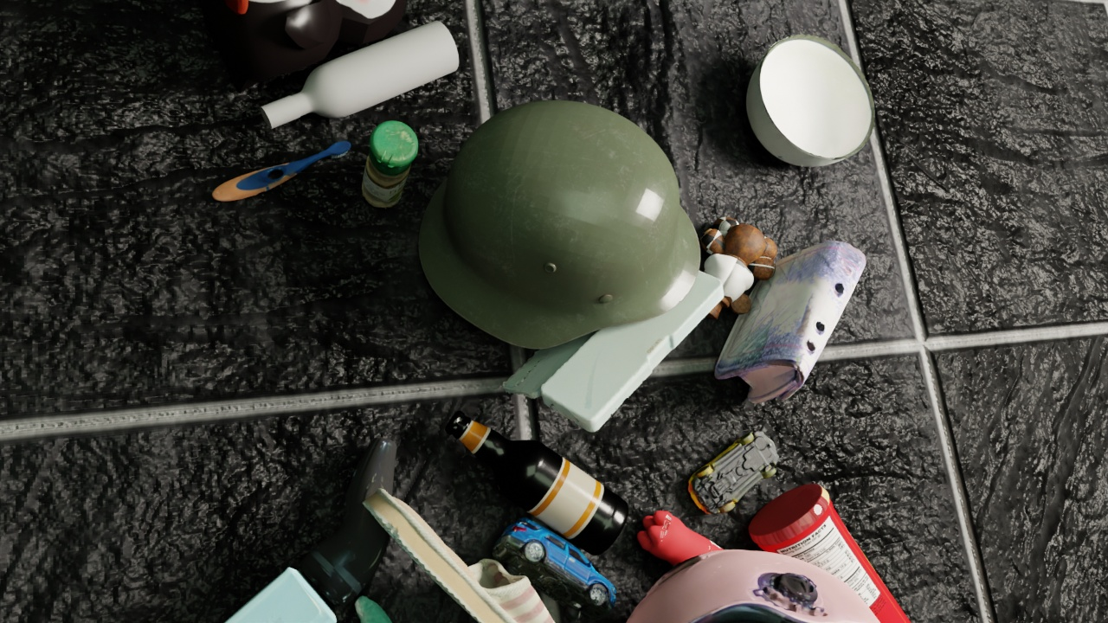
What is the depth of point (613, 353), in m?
0.726
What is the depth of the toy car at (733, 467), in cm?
80.7
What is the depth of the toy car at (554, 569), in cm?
71.6
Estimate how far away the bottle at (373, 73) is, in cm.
76.9
